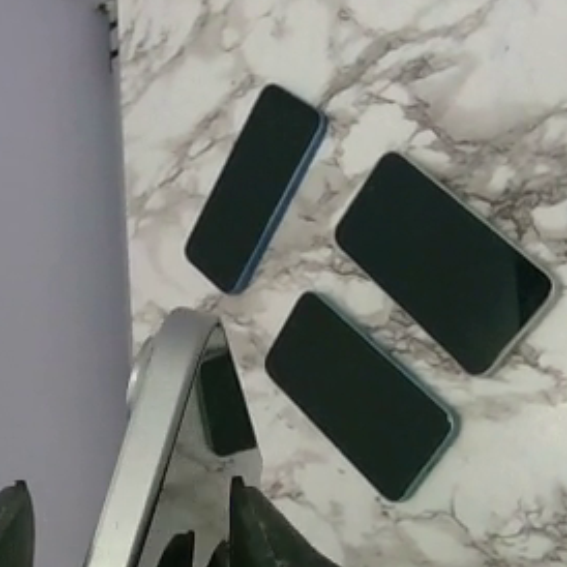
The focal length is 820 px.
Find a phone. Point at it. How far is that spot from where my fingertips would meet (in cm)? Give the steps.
Where the fingertips would meet: pixel (131, 509), depth ≈ 14.9 cm
Phone: pixel (452, 272), depth ≈ 47.1 cm
Forward = object depth - fingertip depth = 47.1 - 14.9 = 32.2 cm
Right of the fingertips ≈ 17.3 cm
Down from the fingertips ≈ -9.5 cm
Straight-line distance = sqrt(forward^2 + right^2 + down^2) = sqrt(32.2^2 + 17.3^2 + (-9.5)^2) = 37.8 cm
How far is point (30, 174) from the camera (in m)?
0.734
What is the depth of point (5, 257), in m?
0.705
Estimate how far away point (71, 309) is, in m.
0.742
